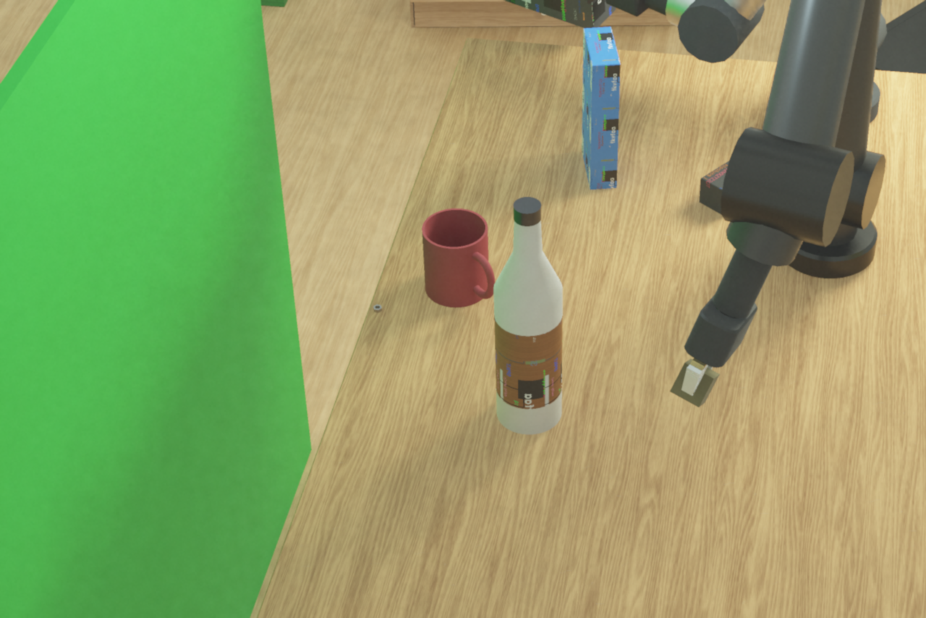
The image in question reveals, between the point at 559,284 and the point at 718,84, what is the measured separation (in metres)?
0.754

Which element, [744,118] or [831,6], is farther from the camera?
[744,118]

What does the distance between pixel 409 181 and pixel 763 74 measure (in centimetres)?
150.3

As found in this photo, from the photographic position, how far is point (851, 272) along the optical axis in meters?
2.345

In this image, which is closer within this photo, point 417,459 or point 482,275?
point 417,459

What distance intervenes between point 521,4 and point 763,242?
1.083 metres

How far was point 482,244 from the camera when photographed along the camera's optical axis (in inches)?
90.09

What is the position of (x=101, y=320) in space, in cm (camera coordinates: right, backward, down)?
(-44.9, -232.6, 1.4)

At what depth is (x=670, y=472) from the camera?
6.883 feet

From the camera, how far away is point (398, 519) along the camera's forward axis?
2.056m

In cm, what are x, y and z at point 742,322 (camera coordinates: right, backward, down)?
(28.2, -188.7, 1.4)

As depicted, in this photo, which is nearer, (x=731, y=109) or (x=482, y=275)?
(x=482, y=275)

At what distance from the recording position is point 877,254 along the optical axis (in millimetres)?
2386

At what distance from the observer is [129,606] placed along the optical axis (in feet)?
8.336

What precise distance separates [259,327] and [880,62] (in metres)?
1.219

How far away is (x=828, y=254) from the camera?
2333mm

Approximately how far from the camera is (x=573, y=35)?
454.7 centimetres

